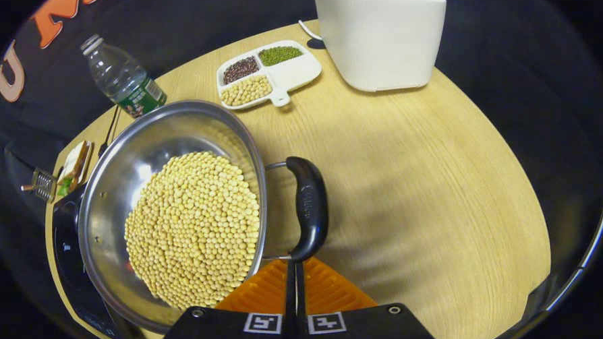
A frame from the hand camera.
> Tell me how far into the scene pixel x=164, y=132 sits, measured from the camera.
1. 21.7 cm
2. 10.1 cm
1
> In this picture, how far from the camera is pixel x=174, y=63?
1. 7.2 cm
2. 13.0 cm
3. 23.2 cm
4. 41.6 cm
4
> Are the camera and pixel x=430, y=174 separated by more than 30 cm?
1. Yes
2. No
2
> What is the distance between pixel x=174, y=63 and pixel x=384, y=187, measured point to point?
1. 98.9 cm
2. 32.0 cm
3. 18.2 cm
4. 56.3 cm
4
